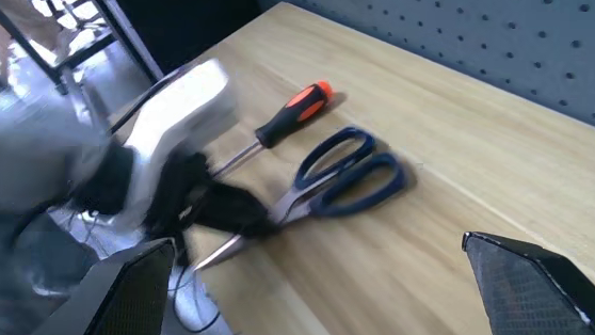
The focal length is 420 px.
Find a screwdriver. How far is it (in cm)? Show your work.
Pixel: (314, 97)
Opposite edges: (235, 166), (329, 84)
Span in the image = sqrt((329 - 235)**2 + (166 - 84)**2) = 125 px
True span ~ 12.0 cm
Distance = focal length * true span / span in the image = 420 * 12.0 / 125 = 40.3 cm
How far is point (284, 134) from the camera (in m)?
0.41
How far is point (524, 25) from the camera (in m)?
0.30
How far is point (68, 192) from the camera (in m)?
0.24
